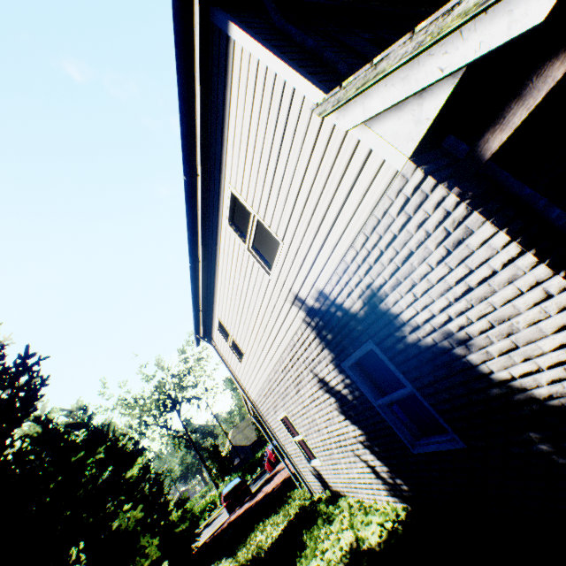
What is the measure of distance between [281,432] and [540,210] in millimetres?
8853

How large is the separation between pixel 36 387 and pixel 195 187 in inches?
285

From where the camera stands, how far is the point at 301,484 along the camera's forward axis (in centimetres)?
1099

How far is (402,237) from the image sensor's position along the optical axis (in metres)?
2.81

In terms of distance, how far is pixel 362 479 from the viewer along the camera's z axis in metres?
5.88

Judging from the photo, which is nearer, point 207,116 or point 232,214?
point 207,116

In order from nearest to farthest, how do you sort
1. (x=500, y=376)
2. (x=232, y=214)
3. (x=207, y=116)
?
(x=500, y=376) < (x=207, y=116) < (x=232, y=214)

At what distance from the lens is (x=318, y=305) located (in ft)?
14.5

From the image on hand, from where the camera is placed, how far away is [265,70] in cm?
326

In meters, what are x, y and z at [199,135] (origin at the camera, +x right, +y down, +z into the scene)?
(-1.40, -2.47, 4.75)

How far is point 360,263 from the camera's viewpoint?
339 cm

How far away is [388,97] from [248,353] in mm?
7120

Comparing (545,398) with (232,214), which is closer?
(545,398)

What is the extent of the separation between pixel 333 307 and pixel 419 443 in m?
2.26

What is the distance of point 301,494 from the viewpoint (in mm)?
9828

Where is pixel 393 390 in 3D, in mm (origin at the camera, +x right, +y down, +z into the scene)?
(1730, 1688, 4445)

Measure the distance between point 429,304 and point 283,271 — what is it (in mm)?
2465

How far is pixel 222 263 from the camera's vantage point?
6.84m

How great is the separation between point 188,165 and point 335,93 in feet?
11.0

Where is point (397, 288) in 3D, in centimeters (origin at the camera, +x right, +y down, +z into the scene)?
(126, 6, 312)

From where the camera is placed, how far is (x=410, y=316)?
10.3 ft

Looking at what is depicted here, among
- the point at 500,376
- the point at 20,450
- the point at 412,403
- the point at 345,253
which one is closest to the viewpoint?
the point at 500,376

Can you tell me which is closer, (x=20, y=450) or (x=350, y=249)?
(x=350, y=249)
